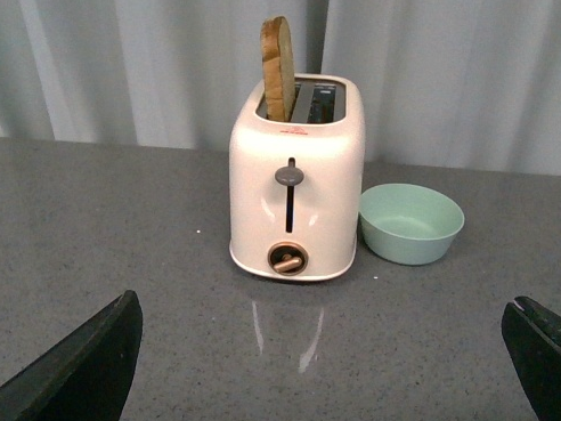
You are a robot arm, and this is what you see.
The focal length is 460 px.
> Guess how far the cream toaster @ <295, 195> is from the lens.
404 mm
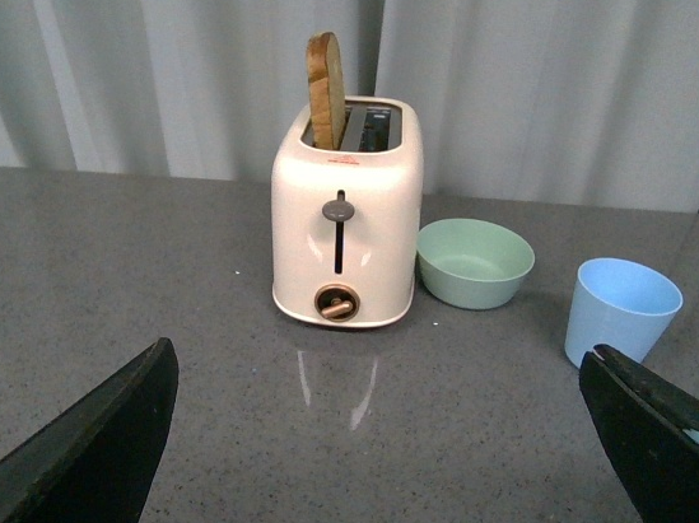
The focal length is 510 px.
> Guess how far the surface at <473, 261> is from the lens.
582 mm
